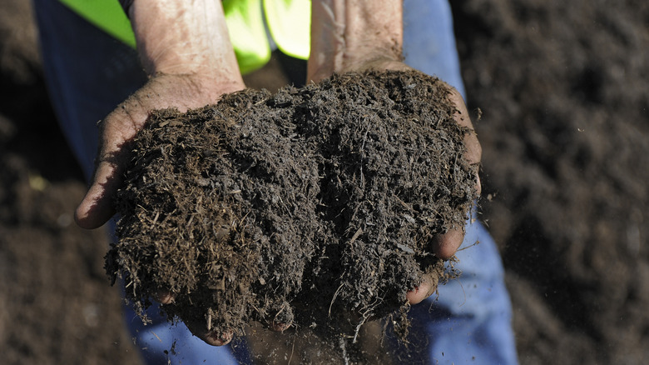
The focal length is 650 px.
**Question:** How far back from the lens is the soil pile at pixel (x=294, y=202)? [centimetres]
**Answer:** 42.8cm

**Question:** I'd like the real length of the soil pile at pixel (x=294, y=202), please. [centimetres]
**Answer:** 24.0cm

